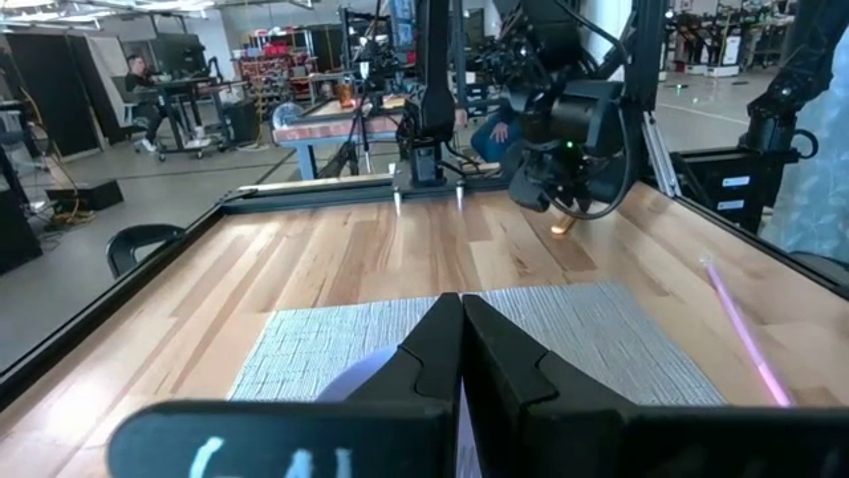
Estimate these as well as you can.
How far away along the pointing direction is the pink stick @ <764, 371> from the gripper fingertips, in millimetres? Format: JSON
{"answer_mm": 145}

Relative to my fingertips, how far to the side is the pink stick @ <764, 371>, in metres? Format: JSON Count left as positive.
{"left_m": -0.218}

